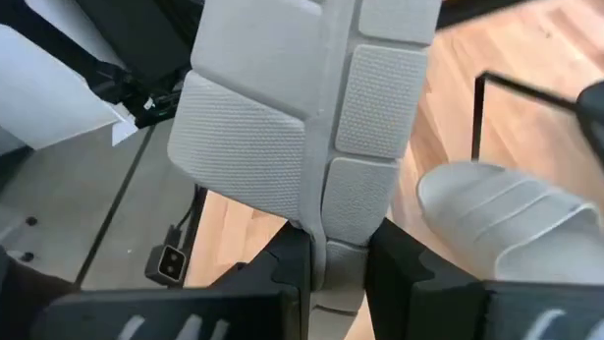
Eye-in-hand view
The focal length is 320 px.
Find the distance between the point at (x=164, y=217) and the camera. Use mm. 2081 mm.
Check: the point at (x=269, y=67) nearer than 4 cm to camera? No.
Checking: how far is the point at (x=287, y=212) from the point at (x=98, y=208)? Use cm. 281.1 cm.
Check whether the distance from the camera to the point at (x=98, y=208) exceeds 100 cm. Yes.
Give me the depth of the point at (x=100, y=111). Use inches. 124.5 in.
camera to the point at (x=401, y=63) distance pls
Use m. 0.076 m.
